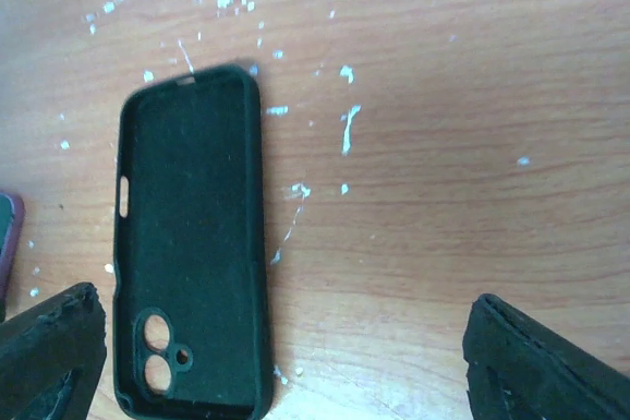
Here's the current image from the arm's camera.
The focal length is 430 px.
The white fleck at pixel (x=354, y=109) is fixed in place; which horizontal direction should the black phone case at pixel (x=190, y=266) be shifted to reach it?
right

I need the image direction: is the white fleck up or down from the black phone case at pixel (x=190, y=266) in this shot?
up

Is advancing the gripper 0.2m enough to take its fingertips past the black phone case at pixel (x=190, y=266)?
Yes

